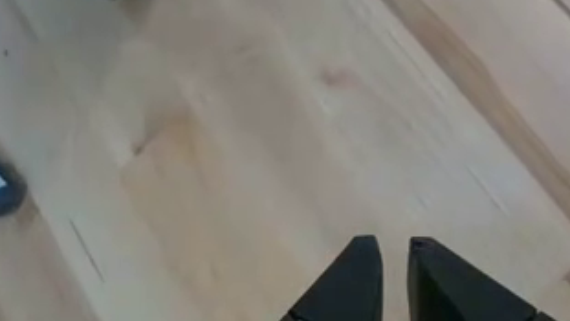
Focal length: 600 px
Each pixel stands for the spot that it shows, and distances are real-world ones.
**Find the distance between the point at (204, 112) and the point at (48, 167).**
about 3.3 in

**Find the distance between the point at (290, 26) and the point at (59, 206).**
about 5.3 in

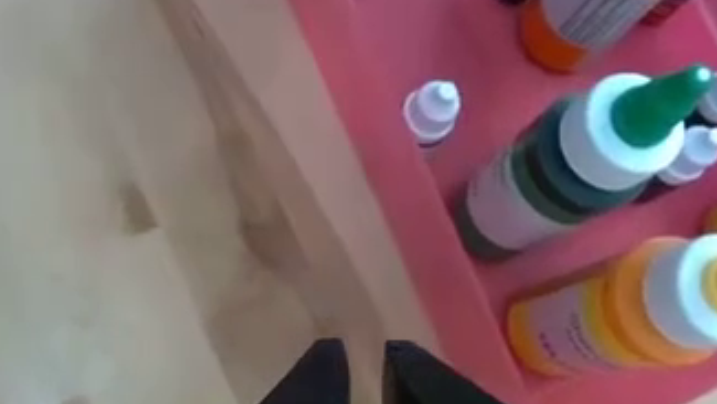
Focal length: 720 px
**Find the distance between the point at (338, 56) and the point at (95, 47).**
about 3.6 in

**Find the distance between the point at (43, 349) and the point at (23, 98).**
about 3.6 in

